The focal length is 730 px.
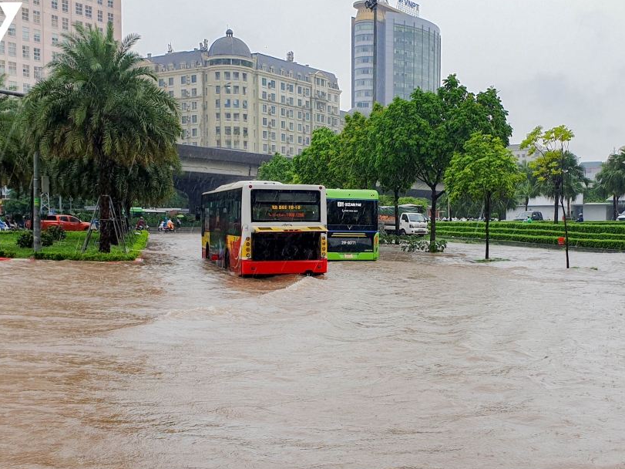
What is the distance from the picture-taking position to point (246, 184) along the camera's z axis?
68.3 ft

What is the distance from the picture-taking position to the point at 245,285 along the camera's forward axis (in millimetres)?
19597

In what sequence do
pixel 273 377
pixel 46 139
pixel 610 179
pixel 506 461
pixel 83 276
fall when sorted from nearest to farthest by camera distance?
pixel 506 461 < pixel 273 377 < pixel 83 276 < pixel 46 139 < pixel 610 179

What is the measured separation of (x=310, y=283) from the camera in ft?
63.3

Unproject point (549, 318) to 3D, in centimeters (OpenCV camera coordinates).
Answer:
(451, 161, 1399)

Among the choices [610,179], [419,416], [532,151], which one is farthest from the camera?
[610,179]

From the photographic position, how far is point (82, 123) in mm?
25927

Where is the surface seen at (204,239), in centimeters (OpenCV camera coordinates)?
(-434, 20, 2935)

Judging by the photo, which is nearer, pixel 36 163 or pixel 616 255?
pixel 36 163

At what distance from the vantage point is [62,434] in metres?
6.31

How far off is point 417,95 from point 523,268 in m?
15.2

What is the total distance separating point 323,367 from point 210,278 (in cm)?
1247

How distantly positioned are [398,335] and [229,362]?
345 cm

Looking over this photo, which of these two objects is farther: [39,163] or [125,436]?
[39,163]

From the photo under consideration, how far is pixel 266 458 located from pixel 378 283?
14948mm

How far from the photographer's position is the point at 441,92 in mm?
38906

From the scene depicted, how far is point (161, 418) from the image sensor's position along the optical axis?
6889 millimetres

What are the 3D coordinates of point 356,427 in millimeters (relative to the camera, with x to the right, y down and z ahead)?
(404, 1778, 6733)

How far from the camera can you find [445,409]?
24.5 ft

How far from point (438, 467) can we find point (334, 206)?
22.2 m

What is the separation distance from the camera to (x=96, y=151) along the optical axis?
27402 mm

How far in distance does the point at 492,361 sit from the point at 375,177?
33.4m

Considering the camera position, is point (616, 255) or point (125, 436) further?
point (616, 255)
